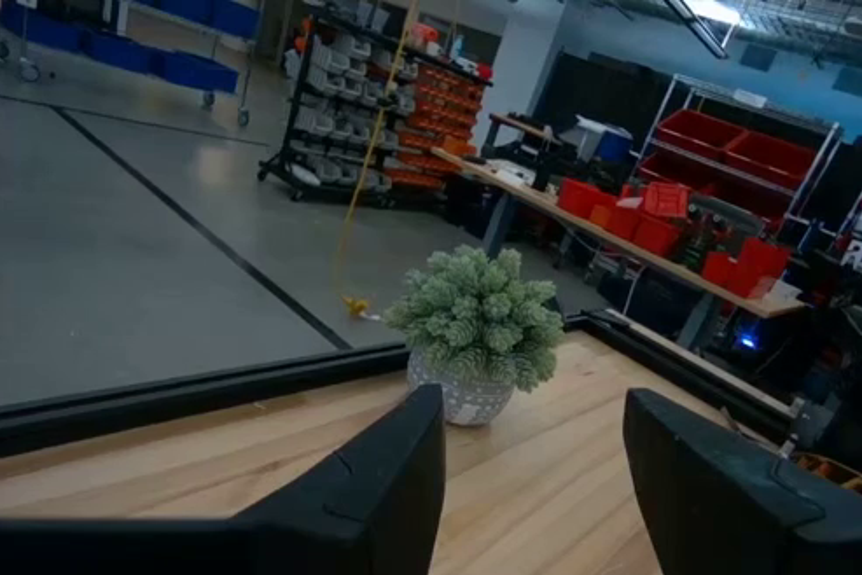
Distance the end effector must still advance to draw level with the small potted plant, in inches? 12.0 inches.
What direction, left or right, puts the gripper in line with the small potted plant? Left.
